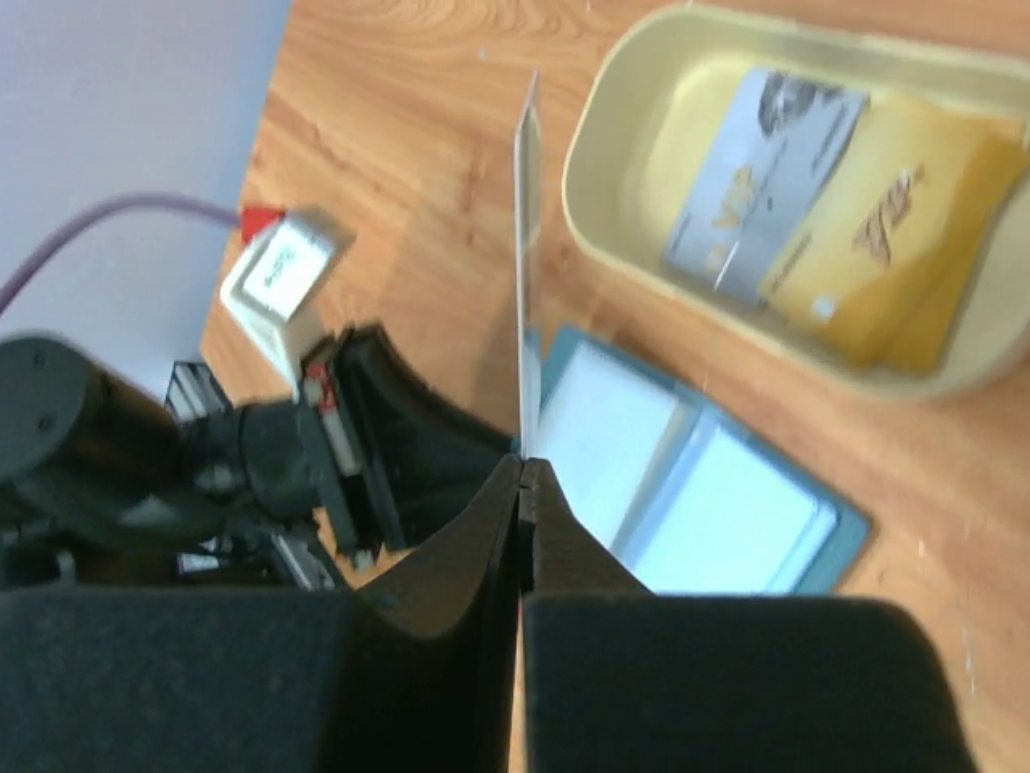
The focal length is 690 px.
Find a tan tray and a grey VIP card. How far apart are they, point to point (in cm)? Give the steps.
Tan tray: at (673, 71), depth: about 30.2 cm
Grey VIP card: at (786, 128), depth: about 27.2 cm
Gap in the image plane: about 5.3 cm
Depth gap = 30.2 - 27.2 = 3.0 cm
Straight-line distance = sqrt(gap in the image plane^2 + depth gap^2) = sqrt(5.3^2 + 3.0^2) = 6.1 cm
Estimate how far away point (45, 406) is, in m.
0.239
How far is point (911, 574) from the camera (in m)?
0.242
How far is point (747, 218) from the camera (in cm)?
28.2
